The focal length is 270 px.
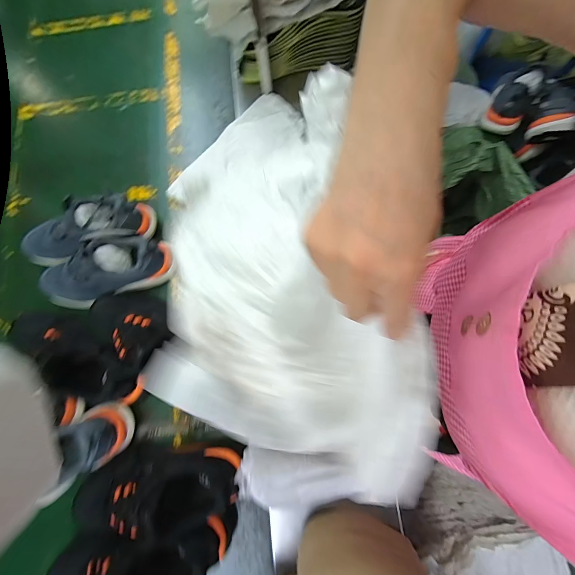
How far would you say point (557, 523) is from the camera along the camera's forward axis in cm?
15.8

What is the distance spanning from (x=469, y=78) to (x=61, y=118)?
4.188 feet

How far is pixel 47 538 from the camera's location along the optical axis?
1.585ft

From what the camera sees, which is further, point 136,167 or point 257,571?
point 136,167

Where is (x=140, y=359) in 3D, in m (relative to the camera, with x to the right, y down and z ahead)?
(-0.248, 0.121, 0.453)

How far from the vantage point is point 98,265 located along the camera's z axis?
0.523 meters

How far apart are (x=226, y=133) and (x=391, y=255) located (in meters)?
0.647

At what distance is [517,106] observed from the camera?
27.34 inches

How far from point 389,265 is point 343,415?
0.193 meters

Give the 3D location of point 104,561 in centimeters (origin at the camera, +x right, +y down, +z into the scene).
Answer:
(-28.8, 43.2, 42.5)

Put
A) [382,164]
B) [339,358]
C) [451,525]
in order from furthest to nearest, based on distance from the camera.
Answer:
[451,525] → [339,358] → [382,164]

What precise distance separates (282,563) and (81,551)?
37.2 cm

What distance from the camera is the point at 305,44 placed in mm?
611

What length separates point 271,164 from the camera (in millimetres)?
623

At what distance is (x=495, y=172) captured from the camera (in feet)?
2.546

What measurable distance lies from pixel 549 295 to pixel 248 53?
0.772m

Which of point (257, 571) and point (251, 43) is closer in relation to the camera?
point (257, 571)

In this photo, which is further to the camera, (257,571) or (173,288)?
(257,571)

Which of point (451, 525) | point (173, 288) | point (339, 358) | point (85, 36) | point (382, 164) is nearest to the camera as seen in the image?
point (382, 164)

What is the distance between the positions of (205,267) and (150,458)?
1.379ft

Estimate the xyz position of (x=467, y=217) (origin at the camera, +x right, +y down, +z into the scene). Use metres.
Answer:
(0.607, -0.235, 0.907)

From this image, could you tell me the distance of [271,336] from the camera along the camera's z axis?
10.94 inches

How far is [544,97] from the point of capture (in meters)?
0.687
